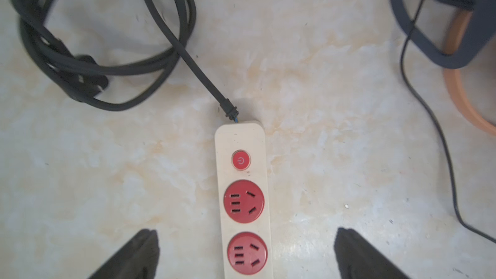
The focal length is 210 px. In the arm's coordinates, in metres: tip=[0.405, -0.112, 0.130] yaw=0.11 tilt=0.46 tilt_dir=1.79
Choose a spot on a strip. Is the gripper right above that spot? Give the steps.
Strip: at (243, 210)
Where the gripper would land: (245, 174)
Offset right in the image ≈ -0.002 m
Offset up in the image ≈ -0.030 m
Image right, in the arm's axes = (cos(yaw), sin(yaw)) = (cos(0.11), sin(0.11)) = (0.994, 0.110)
Image up, in the arm's axes = (-sin(yaw), cos(yaw)) = (-0.110, 0.994)
Move = offset right × image right + offset up × image up = -0.002 × (0.994, 0.110) + (-0.030) × (-0.110, 0.994) = (0.001, -0.030) m
Target = tip + move = (0.405, -0.112) + (0.001, -0.030) = (0.406, -0.142) m
Length of the move = √(0.001² + (-0.030)²) = 0.030 m
Lined up (within 0.02 m)? 0.030 ≥ 0.02, so no
